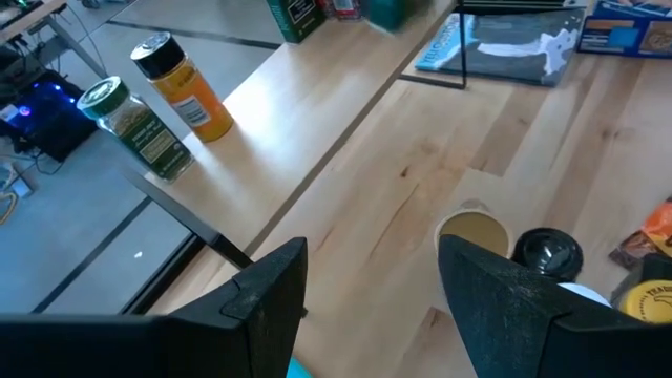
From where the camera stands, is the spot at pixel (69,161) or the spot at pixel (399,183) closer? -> The spot at pixel (399,183).
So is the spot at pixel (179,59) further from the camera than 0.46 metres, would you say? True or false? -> False.
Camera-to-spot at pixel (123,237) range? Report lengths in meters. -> 1.79 metres.
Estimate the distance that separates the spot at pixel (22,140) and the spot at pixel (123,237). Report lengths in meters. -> 1.40 metres.
